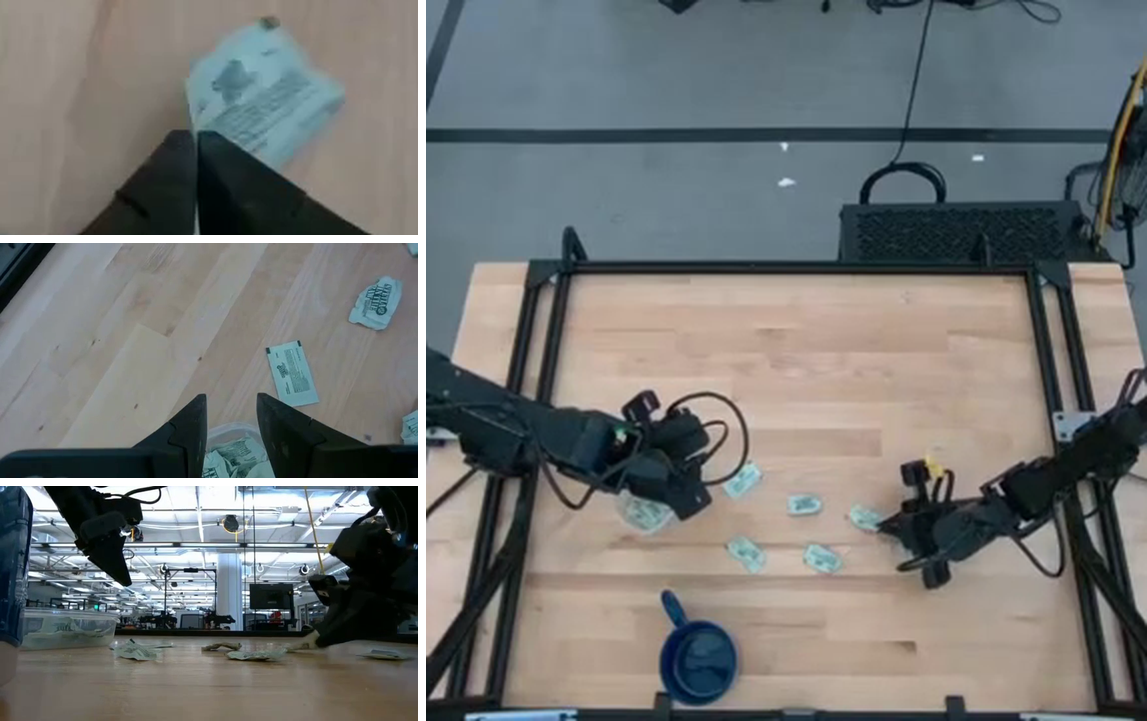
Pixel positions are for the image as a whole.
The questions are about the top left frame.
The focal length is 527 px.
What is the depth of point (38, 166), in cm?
11.1
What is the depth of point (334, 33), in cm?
15.3
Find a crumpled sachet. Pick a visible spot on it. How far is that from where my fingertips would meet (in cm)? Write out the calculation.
Where the fingertips would meet: pixel (191, 151), depth ≈ 10.9 cm
Crumpled sachet: pixel (263, 96), depth ≈ 13.3 cm
Forward = object depth - fingertip depth = 13.3 - 10.9 = 2.4 cm
Right of the fingertips ≈ 2.1 cm
Down from the fingertips ≈ -1.0 cm
Straight-line distance = √(forward² + right² + down²) = √(2.4² + 2.1² + (-1.0)²) = 3.3 cm
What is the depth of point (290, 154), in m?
0.129
